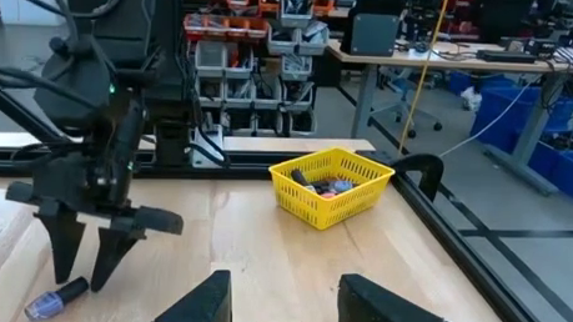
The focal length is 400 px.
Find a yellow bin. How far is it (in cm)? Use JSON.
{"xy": [338, 164], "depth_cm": 64.7}
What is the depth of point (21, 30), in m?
4.82
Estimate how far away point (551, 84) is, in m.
2.42
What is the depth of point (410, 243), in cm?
52.5
